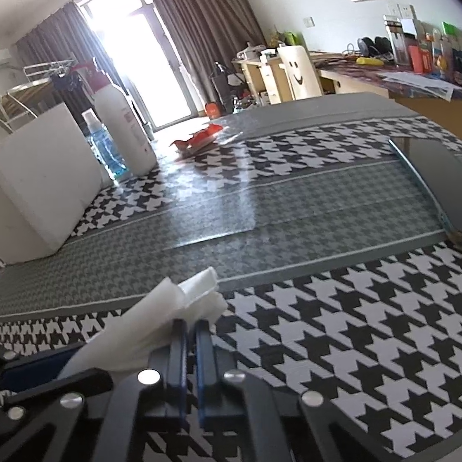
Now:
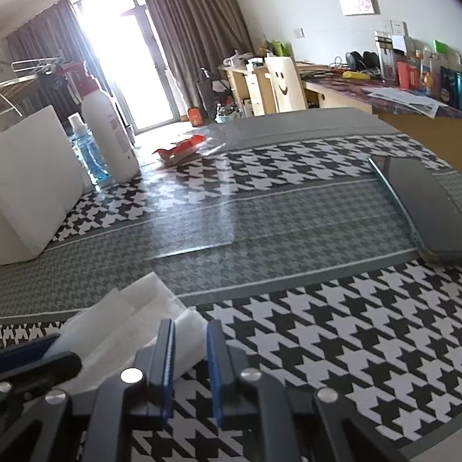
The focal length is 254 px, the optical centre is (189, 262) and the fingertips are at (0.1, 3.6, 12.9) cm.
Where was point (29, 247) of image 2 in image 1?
[48, 243]
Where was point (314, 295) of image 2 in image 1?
[340, 280]
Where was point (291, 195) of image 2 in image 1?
[312, 179]
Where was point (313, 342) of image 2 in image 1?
[340, 331]
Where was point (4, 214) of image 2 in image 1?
[21, 212]
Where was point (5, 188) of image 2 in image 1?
[21, 186]
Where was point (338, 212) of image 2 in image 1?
[361, 194]
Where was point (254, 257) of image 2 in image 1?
[276, 242]
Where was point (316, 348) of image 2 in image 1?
[343, 337]
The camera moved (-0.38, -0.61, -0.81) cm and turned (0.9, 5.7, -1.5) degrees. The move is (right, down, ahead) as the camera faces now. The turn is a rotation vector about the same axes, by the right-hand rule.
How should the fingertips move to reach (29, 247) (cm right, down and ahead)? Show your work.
In image 1: (48, 243)
Lens distortion: too large to triangulate
Depth by eye: about 27.3 cm
Right of the camera: about -20.3 cm
Down from the camera: about -1.9 cm
Offset = (right, down, depth) - fingertips = (-20.3, -1.9, 27.3) - (0.1, 3.6, 12.9) = (-20.4, -5.5, 14.4) cm
Between the fingers? no
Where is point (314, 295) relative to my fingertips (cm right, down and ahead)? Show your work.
In image 1: (340, 280)
Lens distortion: too large to triangulate
Depth by eye: about 14.7 cm
Right of the camera: about 7.9 cm
Down from the camera: about 2.1 cm
Offset = (right, down, depth) - fingertips = (7.9, 2.1, 14.7) - (0.1, 3.6, 12.9) = (7.8, -1.5, 1.8) cm
Between the fingers? no
